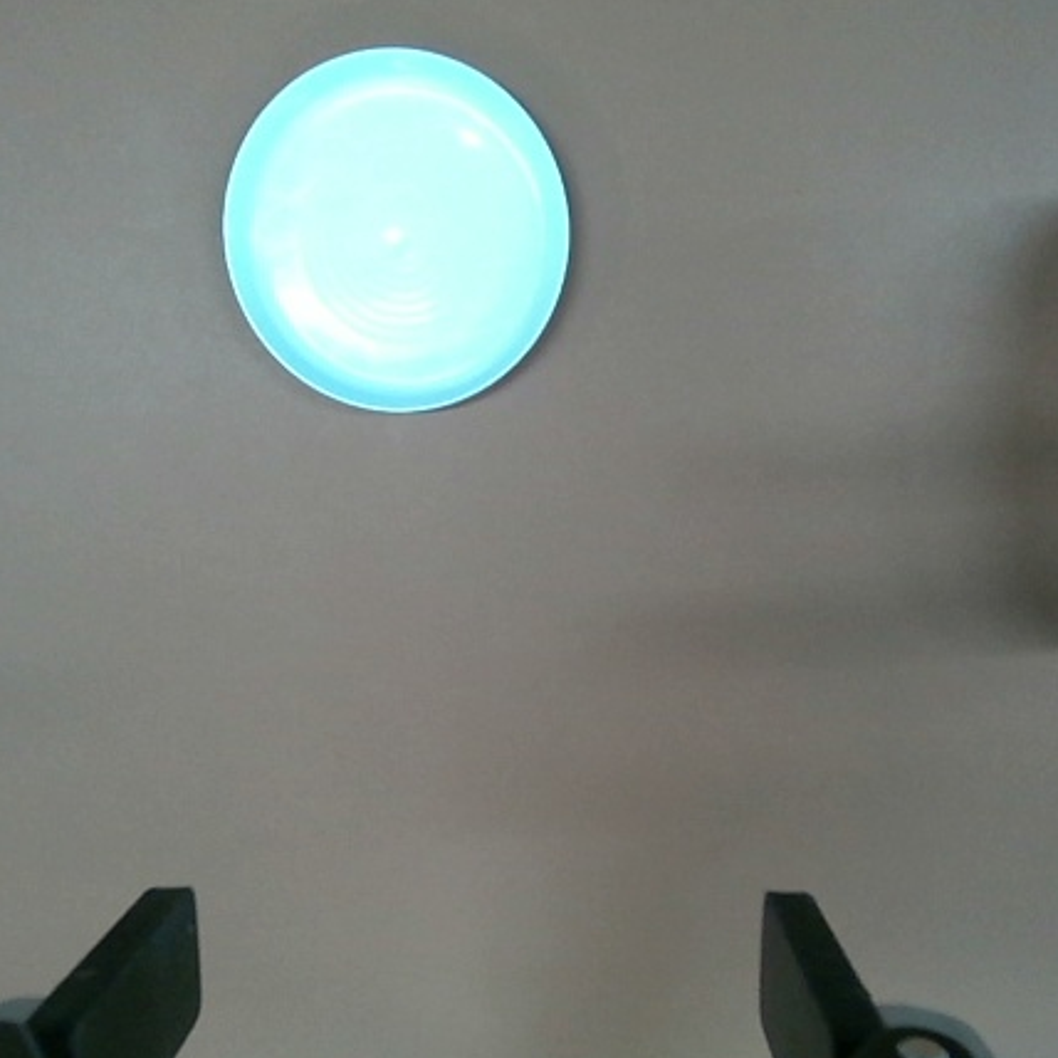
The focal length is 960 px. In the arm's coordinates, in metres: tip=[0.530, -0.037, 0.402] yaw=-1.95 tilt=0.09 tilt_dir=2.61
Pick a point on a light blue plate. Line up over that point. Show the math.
Light blue plate: pixel (396, 208)
Spot straight below the gripper: (531, 565)
Gap right in the image ≈ -0.069 m
Gap up in the image ≈ 0.198 m
Image right, in the arm's axes = (cos(yaw), sin(yaw)) = (cos(-1.95), sin(-1.95)) = (-0.370, -0.929)
Image up, in the arm's axes = (-sin(yaw), cos(yaw)) = (0.929, -0.370)
Move = gap right × image right + gap up × image up = -0.069 × (-0.370, -0.929) + 0.198 × (0.929, -0.370) = (0.209, -0.009) m
Target = tip + move = (0.530, -0.037) + (0.209, -0.009) = (0.739, -0.046) m
Length of the move = √(0.209² + (-0.009)²) = 0.209 m
Lined up already (within 0.02 m)? 0.209 ≥ 0.02, so no
